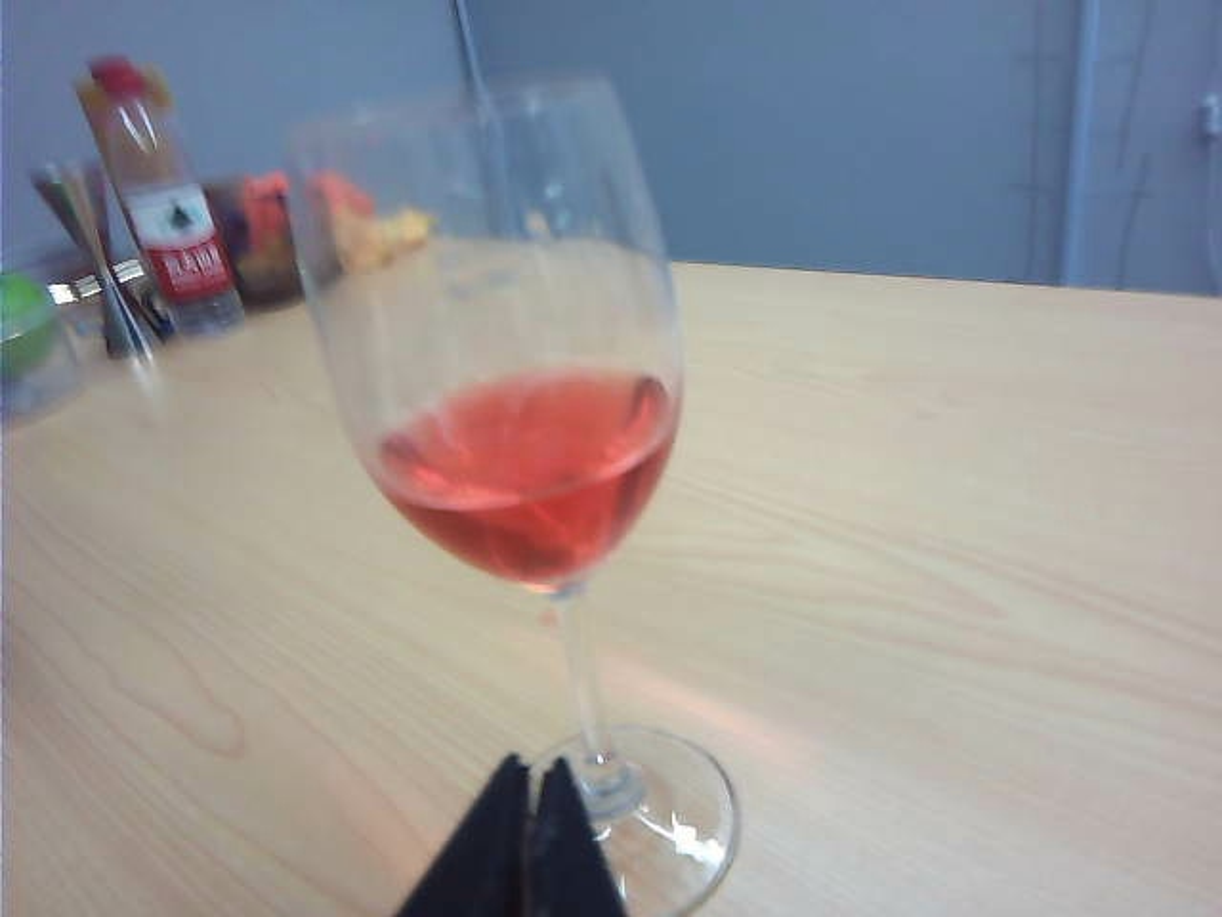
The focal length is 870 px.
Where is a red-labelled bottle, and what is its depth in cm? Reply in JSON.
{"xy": [163, 199], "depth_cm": 81.3}
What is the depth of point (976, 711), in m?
0.290
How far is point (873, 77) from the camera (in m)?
1.810
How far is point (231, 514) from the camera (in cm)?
50.5
